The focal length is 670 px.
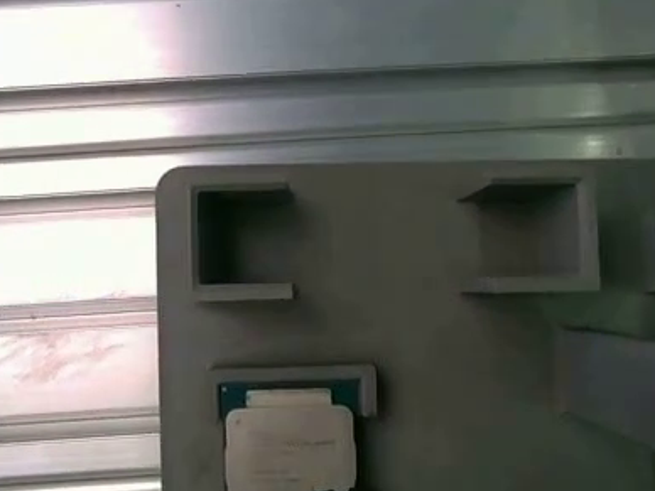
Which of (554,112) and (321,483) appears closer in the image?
(321,483)

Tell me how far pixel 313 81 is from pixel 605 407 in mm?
150

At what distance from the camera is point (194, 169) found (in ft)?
0.780

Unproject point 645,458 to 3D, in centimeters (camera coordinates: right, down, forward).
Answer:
(11.5, 7.7, 24.5)

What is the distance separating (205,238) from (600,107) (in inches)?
6.16

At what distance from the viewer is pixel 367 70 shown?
25.0 centimetres

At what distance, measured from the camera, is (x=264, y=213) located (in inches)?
9.43

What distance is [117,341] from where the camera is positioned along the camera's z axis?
23.9 centimetres

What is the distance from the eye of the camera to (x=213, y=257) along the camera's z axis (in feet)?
0.723

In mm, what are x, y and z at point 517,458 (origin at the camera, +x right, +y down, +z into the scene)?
(68, 76, 241)

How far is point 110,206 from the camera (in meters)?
0.242

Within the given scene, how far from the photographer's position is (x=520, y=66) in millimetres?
255

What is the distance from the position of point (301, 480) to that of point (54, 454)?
9.1 cm

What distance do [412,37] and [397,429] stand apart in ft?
0.471

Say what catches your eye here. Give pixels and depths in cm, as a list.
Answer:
- cpu (287,458): 22.0 cm

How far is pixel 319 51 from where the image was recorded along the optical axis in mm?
249

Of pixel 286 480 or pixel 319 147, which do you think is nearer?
pixel 286 480
